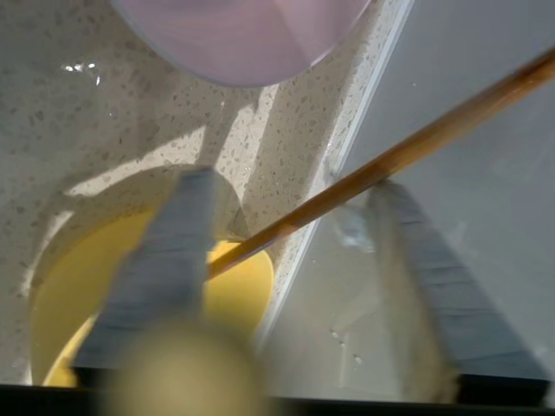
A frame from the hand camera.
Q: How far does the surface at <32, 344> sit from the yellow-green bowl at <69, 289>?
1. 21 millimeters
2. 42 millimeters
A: 2.
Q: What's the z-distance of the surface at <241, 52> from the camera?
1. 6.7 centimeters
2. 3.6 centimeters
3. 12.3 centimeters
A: 3.
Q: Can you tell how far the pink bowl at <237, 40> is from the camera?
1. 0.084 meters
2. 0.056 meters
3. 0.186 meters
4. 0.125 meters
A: 4.
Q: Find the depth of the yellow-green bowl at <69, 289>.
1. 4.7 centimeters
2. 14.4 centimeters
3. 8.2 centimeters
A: 2.
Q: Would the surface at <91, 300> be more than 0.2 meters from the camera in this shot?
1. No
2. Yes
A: 1.
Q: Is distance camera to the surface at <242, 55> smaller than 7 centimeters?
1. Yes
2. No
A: 2.
